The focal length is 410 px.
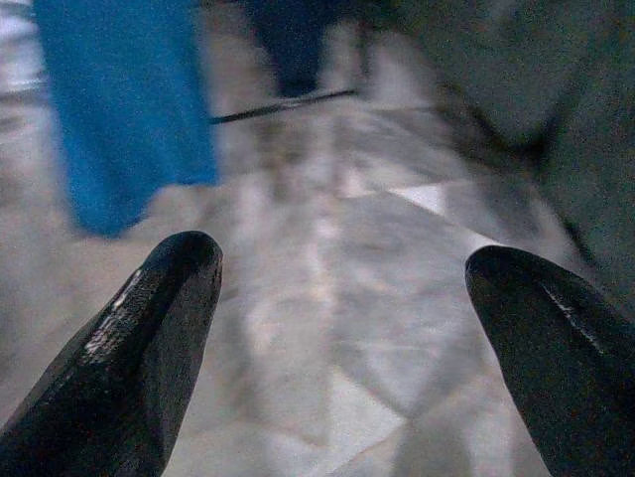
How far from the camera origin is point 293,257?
3.013 ft

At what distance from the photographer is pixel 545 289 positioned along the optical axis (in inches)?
2.89

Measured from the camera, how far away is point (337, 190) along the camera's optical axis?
1.01m

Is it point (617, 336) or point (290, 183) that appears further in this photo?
point (290, 183)

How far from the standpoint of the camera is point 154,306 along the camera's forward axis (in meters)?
0.07

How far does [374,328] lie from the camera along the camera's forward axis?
0.84m

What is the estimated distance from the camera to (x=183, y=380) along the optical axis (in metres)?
0.08

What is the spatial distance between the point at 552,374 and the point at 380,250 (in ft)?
2.81

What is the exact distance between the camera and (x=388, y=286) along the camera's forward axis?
882 millimetres

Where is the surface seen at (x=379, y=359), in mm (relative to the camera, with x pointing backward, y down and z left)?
(-816, 238, -120)

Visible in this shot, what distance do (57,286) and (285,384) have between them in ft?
1.80

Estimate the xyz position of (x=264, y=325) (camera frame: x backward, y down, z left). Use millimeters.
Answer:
(-846, 176, 116)

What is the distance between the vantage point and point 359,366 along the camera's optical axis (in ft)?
2.66

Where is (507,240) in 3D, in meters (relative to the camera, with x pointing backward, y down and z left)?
(-0.930, 0.000, -0.432)

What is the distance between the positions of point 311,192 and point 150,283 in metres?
0.95

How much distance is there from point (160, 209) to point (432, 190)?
67.5 centimetres

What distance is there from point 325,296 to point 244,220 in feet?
0.91

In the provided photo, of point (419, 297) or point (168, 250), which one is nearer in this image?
point (168, 250)

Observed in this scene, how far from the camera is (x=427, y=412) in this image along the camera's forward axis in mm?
774

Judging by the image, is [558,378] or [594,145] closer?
[558,378]

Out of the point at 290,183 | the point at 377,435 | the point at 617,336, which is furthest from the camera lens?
the point at 290,183

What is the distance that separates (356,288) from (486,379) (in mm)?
315

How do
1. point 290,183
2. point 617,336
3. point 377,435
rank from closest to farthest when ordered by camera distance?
point 617,336, point 377,435, point 290,183
